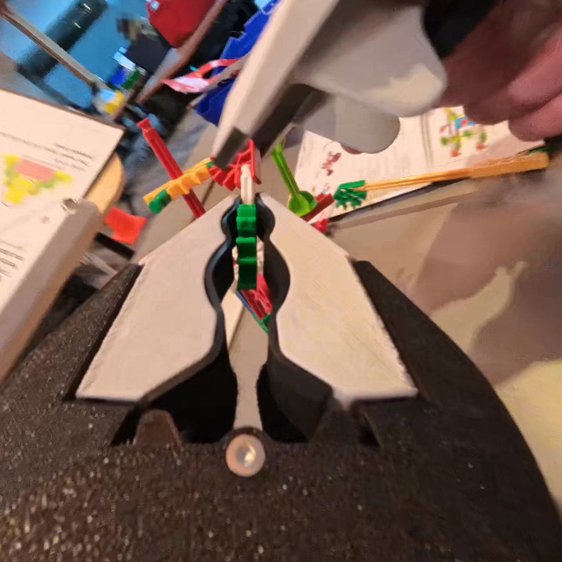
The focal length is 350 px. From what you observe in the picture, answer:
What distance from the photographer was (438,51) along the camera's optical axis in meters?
0.11

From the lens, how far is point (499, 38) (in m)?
0.12

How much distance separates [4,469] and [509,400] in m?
0.20

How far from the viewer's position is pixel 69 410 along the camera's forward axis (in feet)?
0.20

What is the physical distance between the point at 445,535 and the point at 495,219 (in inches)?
8.57

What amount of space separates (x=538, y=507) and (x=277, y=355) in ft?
0.14

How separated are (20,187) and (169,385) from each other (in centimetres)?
30.6

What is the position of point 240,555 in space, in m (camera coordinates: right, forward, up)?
(-0.005, 0.047, -0.032)

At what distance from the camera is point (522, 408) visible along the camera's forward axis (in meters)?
0.18

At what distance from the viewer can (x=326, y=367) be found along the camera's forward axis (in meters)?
0.07

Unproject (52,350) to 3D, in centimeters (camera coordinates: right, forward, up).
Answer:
(-4.7, 7.0, -1.4)

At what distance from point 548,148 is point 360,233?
13.0 centimetres

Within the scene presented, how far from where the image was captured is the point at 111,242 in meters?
1.93

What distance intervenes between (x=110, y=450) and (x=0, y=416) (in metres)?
0.02

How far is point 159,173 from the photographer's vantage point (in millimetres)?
3756

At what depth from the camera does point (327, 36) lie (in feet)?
0.34

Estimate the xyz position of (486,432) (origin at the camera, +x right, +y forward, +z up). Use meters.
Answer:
(0.033, 0.065, -0.024)

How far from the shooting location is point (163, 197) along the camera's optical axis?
5.65 inches
